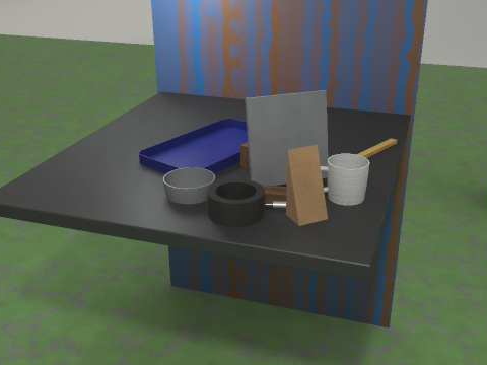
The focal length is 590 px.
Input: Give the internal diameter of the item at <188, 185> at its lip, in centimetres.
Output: 9.9
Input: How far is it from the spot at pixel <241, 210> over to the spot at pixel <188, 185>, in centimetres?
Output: 21.3
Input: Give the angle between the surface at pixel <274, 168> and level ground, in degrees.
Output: 80
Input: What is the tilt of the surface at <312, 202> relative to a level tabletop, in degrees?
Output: 69
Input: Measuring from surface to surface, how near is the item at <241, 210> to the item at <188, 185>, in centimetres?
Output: 2.5
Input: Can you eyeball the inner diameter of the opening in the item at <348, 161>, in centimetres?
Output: 7.6
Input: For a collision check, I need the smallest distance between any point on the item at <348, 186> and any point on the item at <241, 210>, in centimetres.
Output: 9.7
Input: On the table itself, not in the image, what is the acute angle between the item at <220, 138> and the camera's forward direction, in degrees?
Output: 40
